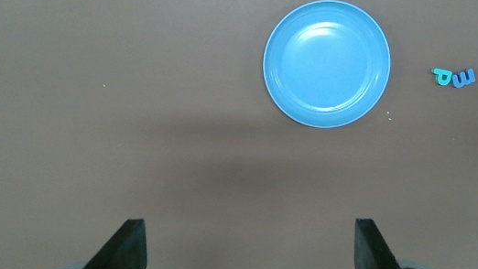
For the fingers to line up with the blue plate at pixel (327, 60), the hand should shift 94 mm to the right.
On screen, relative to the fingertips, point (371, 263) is lower.
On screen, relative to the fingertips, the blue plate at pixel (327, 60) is higher.
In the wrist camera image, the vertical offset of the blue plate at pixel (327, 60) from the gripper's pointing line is 78 mm up.
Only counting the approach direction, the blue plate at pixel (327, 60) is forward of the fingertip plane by 406 mm.
